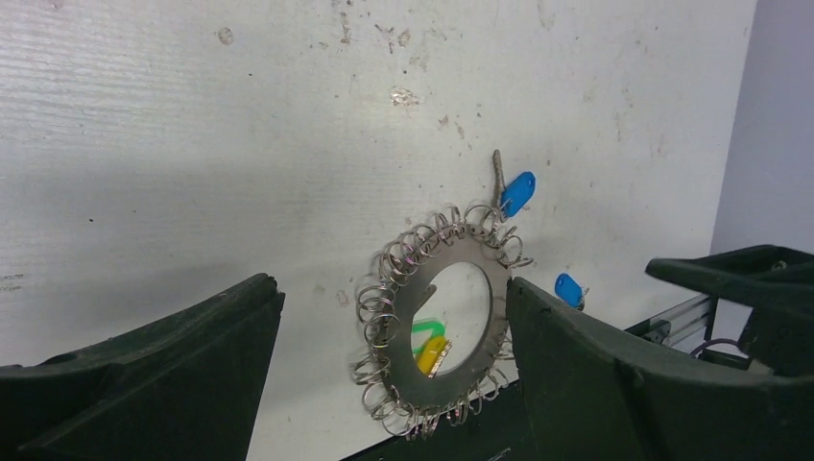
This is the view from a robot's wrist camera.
The along-axis distance from the fingertips to the blue tag at pixel (518, 192) works out to 14.4 centimeters.
Centering the tool tip on the blue tag at pixel (518, 192) calls for a sideways translation of 9.0 centimeters to the right.
